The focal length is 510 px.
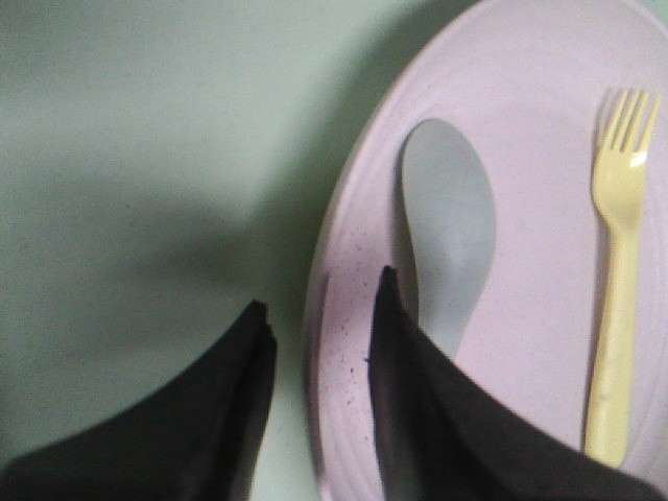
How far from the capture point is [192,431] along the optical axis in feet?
0.225

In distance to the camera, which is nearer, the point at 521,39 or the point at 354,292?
the point at 354,292

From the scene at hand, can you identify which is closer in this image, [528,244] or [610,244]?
[528,244]

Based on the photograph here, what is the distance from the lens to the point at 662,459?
229 mm

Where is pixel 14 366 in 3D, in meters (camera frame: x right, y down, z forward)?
(-0.071, 0.031, 0.114)

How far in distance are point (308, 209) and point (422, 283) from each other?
0.042m

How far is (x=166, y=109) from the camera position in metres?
0.127

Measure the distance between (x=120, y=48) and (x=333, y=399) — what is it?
0.347ft

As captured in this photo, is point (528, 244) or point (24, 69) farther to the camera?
point (528, 244)

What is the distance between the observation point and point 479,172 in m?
0.167

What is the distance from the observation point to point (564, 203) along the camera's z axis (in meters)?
0.209

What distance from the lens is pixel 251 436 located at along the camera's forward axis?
100 mm

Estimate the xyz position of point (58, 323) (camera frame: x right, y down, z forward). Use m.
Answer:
(-0.063, 0.022, 0.118)

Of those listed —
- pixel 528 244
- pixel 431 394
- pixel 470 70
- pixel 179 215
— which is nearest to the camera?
pixel 431 394

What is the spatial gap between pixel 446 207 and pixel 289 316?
5.8 centimetres

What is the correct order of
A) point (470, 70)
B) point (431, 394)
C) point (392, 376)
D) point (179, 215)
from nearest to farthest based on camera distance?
point (431, 394)
point (392, 376)
point (179, 215)
point (470, 70)

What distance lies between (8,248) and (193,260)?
0.040 m

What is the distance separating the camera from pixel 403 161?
0.153 m

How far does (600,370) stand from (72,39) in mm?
225

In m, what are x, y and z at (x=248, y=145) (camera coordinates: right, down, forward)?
(-0.023, -0.022, 0.138)

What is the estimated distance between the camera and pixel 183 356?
13.2 centimetres

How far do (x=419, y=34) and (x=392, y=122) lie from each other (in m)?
0.044

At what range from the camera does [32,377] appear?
11.6cm
